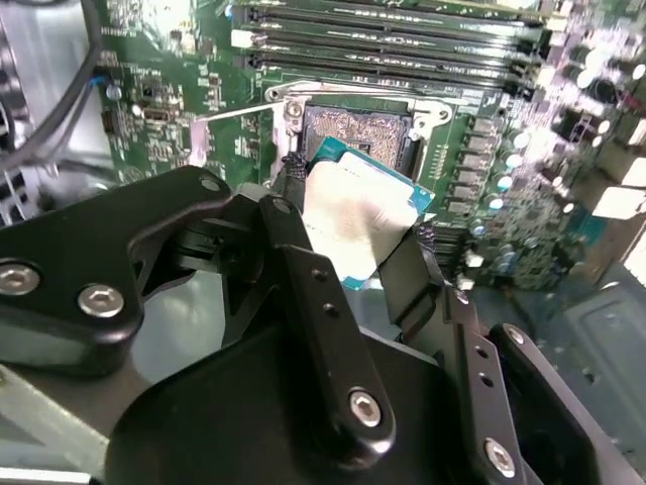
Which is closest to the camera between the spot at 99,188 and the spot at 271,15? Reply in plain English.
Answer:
It's the spot at 271,15.
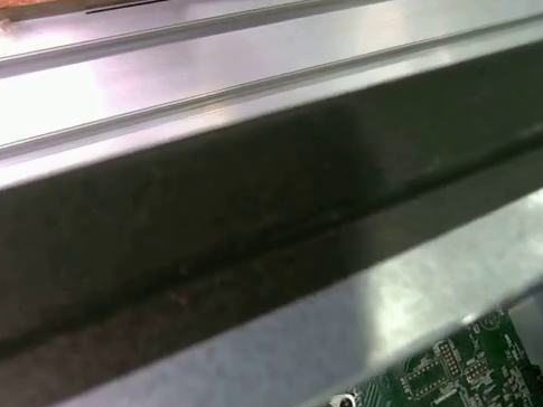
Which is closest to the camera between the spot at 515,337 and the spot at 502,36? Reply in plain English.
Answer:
It's the spot at 515,337.
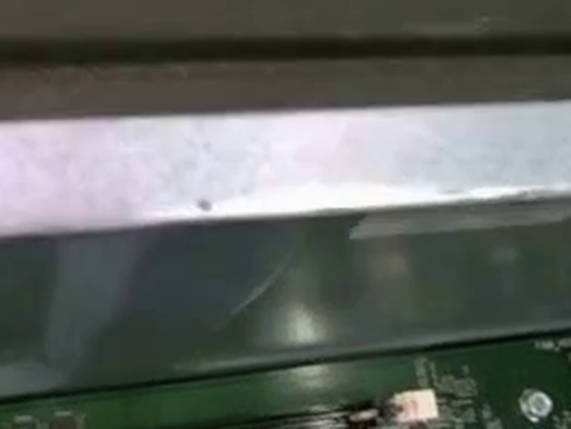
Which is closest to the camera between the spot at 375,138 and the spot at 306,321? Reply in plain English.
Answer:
It's the spot at 375,138.
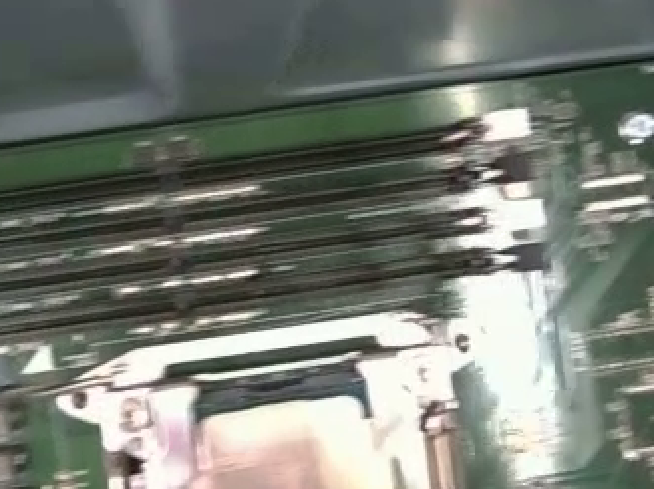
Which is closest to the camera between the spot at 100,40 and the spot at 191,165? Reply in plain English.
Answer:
It's the spot at 100,40.
